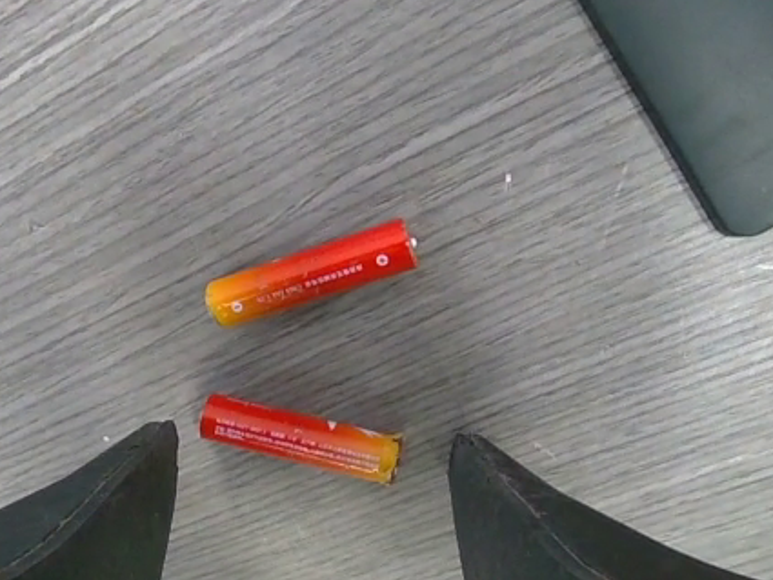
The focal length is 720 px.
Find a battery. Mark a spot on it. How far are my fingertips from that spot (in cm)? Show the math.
Where the fingertips would meet: pixel (311, 451), depth ≈ 14.9 cm
Battery: pixel (364, 257), depth ≈ 13.6 cm
Ahead = object depth - fingertip depth = 13.6 - 14.9 = -1.3 cm
Right of the fingertips ≈ 1.0 cm
Down from the fingertips ≈ -3.9 cm
Total distance = √(ahead² + right² + down²) = √((-1.3)² + 1.0² + (-3.9)²) = 4.2 cm
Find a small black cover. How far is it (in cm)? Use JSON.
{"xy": [755, 42], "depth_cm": 12.1}
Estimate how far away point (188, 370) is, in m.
0.159
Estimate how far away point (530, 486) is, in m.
0.113
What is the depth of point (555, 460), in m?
0.148
